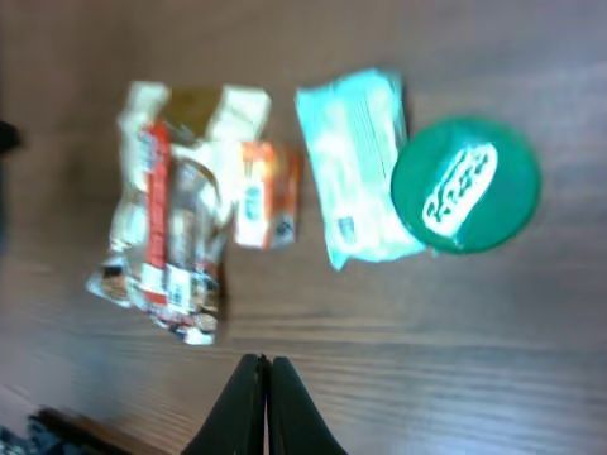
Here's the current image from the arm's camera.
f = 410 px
**How far is pixel (377, 239) from where the picture was taken? A rough figure will do.**
Around 29cm.

**Now determine: pixel (297, 417) or pixel (582, 169), which is farther from the camera?**
Pixel (582, 169).

**checking depth order, pixel (57, 244) or pixel (173, 187) nearer the camera?**
Pixel (173, 187).

**Depth estimate for pixel (187, 86), please. A rough figure will do.**
Around 37cm.

**Pixel (173, 187) and pixel (187, 86): distance? A rough figure will do.**
Around 10cm.

**Looking at this photo, what's the depth of pixel (180, 263)? A rough figure will do.**
Around 35cm.

**Give an estimate of the distance between pixel (57, 244) and pixel (377, 239). A rough figure will do.**
Around 40cm.

